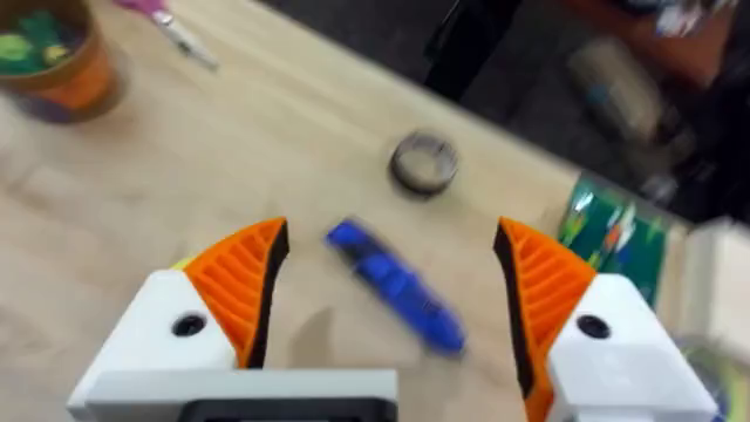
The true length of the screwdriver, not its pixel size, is 0.207 m.
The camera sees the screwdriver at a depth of 0.500 m.
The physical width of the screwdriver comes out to 0.053 m.
